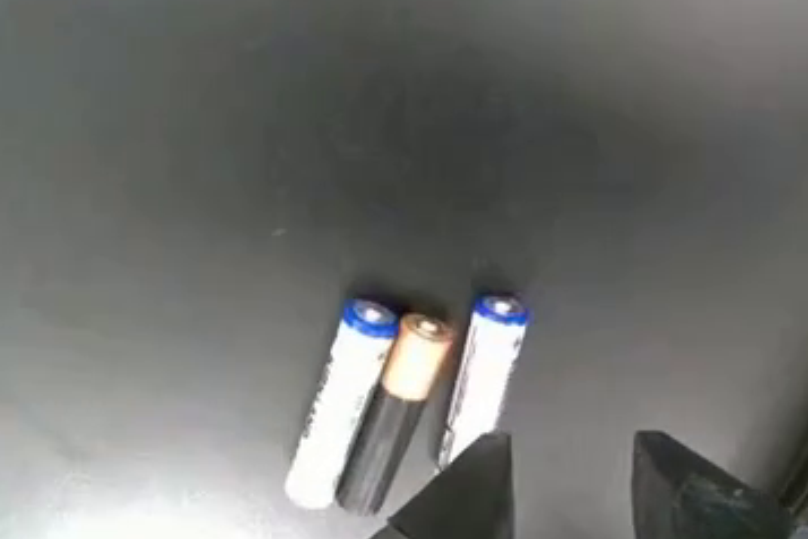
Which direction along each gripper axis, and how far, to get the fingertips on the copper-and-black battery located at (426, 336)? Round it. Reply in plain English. It needs 1 inch to the left, 0 inches up and 1 inch forward.
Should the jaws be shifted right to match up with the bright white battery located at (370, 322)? No
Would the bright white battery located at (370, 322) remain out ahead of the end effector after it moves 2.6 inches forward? No
